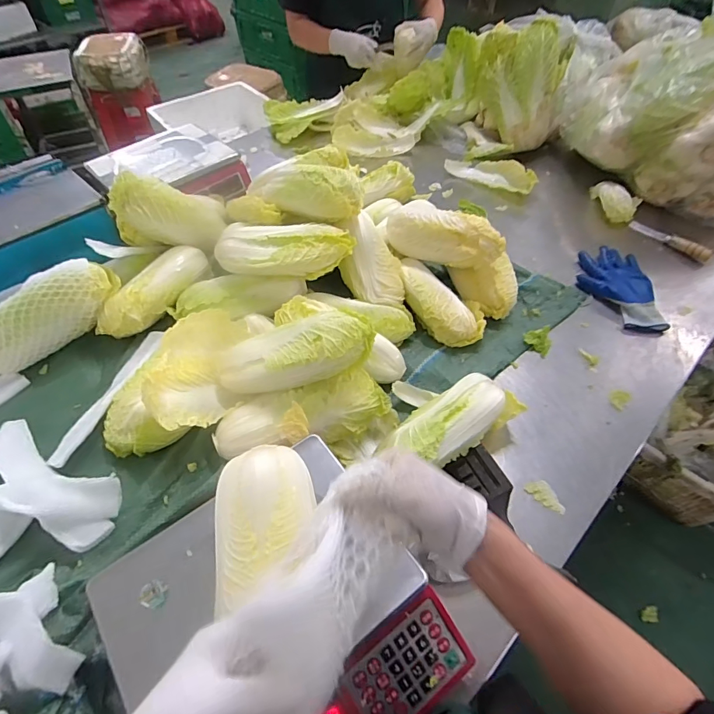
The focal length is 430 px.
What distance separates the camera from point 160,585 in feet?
1.471

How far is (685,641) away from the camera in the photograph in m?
1.211

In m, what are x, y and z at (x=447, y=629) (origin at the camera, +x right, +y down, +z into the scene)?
(0.098, 0.294, 0.461)

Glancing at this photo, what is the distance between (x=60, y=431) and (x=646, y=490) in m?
1.514

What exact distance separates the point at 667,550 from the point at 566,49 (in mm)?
1506

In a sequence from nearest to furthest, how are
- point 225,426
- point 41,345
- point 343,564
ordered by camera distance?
1. point 343,564
2. point 225,426
3. point 41,345

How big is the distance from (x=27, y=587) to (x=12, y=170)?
80.8 cm

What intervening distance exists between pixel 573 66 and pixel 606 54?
0.339ft

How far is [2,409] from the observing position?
676 millimetres

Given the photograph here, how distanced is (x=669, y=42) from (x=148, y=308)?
4.656ft

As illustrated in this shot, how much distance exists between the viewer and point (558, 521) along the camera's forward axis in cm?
58.5

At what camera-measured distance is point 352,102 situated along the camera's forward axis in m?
1.270

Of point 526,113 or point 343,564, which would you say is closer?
point 343,564

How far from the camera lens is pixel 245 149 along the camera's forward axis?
121.0 centimetres

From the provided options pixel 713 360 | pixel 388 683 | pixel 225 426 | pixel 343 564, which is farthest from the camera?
pixel 713 360

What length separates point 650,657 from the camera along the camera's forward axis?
0.309 metres

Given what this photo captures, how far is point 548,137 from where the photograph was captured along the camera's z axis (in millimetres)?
1197

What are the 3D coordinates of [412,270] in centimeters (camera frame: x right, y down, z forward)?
(10.4, -16.2, 79.5)

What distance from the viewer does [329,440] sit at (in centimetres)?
62.5

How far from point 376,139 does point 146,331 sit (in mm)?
835

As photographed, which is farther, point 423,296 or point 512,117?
point 512,117

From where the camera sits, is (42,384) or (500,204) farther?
(500,204)

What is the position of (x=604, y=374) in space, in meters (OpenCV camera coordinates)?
(0.429, 0.030, 0.740)
